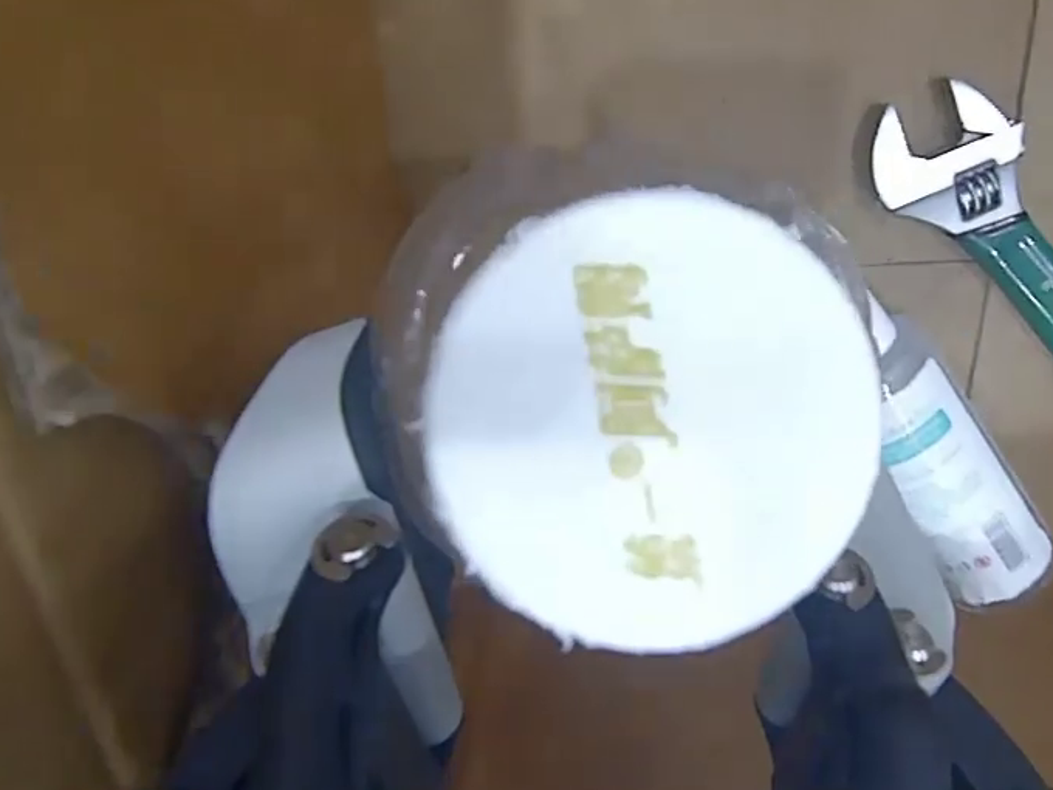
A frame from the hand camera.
Input: Width across the white cap seen at <651, 403>, please. Give it in millimeters. No need to be exact.
Output: Around 44 mm across.
Input: Quick one: the green-handled adjustable wrench or the white cap seen at <651, 403>, which is farther out from the camera?
Output: The green-handled adjustable wrench is more distant.
Input: Distance, the white cap seen at <651, 403> to the green-handled adjustable wrench seen at <967, 192>, in millimeters? No need to be exact.
Output: 188 mm
